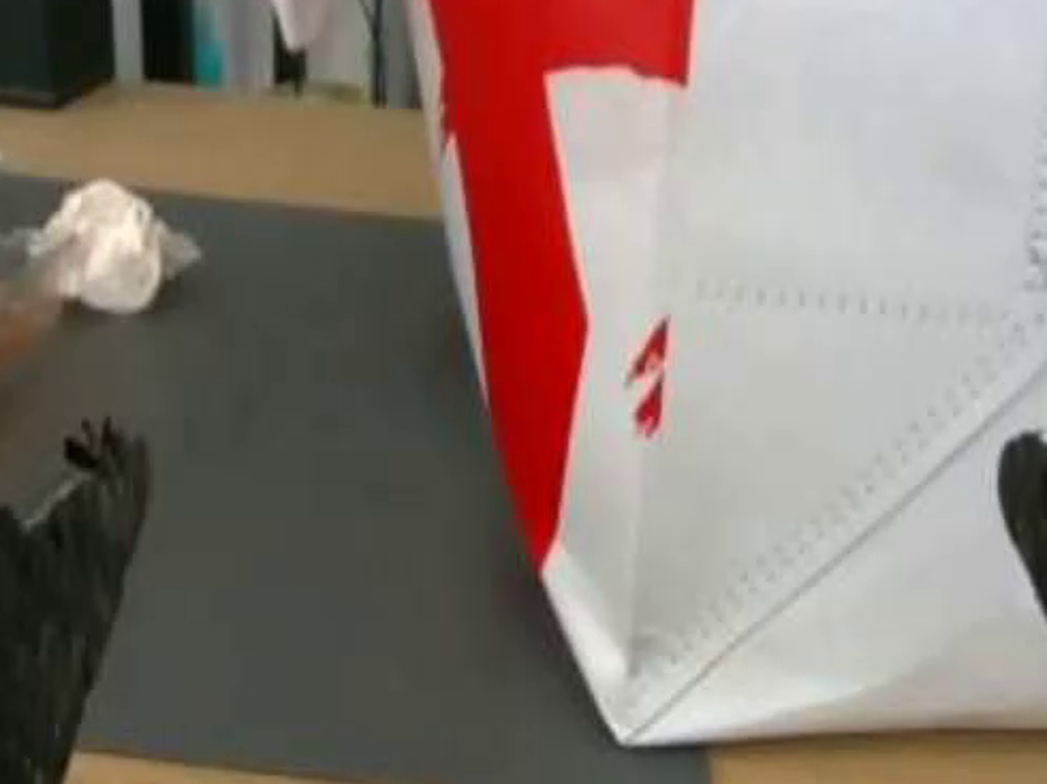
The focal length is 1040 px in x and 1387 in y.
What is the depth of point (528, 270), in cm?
27.6
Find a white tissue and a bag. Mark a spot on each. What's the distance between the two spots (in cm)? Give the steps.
White tissue: pixel (110, 251), depth ≈ 47.4 cm
Bag: pixel (930, 80), depth ≈ 23.2 cm
Gap across the image ≈ 27.3 cm
Depth gap = 47.4 − 23.2 = 24.2 cm
Straight-line distance = √(gap across the image² + depth gap²) = √(27.3² + 24.2²) = 36.5 cm
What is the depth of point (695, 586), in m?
0.27
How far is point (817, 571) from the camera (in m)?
0.26
